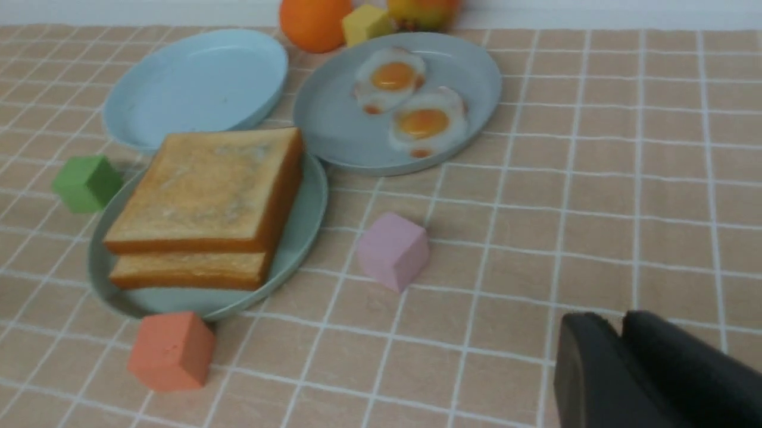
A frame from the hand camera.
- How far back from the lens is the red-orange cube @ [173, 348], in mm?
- 334 mm
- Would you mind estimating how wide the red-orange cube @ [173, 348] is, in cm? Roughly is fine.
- 5 cm
